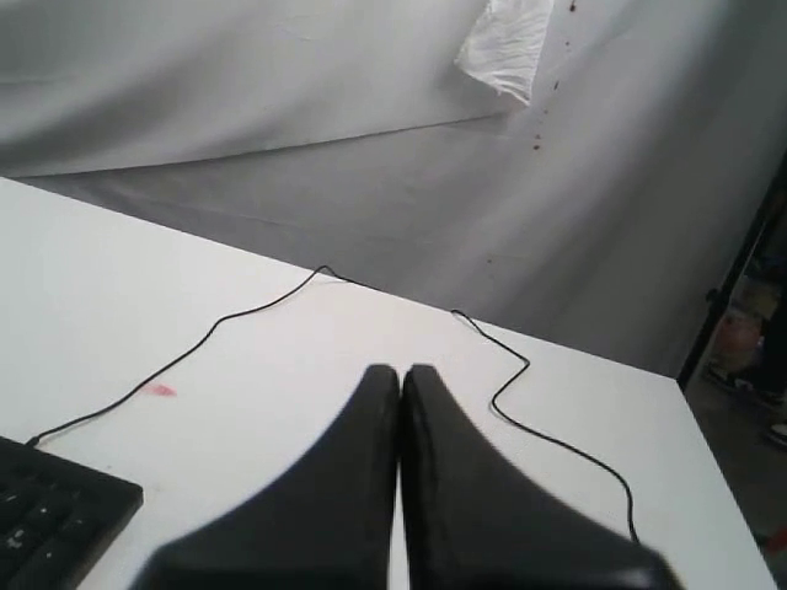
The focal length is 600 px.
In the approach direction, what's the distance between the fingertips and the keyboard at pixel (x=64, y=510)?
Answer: 16.0 cm from the fingertips.
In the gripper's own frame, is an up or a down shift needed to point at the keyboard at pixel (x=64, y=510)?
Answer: The gripper should go down.
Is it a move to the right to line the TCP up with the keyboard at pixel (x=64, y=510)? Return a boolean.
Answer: false
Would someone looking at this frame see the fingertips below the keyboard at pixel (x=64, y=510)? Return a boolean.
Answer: False.
